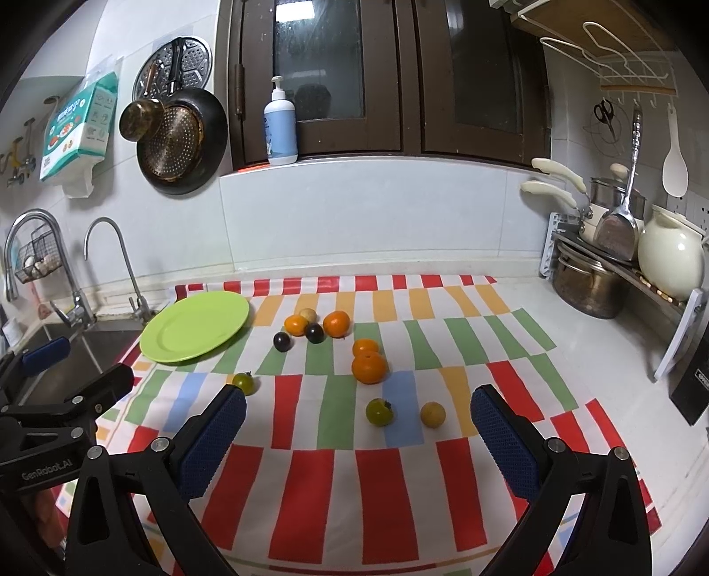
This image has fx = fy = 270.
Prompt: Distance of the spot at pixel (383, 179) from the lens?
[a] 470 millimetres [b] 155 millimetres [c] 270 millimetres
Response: [a]

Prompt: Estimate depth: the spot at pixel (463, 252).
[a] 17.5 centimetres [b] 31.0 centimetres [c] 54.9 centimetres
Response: [c]

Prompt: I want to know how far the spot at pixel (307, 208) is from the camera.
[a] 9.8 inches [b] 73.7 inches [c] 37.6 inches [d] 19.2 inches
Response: [d]

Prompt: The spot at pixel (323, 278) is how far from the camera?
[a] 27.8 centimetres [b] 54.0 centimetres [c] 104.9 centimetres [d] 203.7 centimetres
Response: [b]

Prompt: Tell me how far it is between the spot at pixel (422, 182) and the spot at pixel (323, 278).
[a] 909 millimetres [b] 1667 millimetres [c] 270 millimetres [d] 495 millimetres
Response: [c]

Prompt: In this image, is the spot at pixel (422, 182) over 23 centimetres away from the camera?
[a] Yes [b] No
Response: [a]

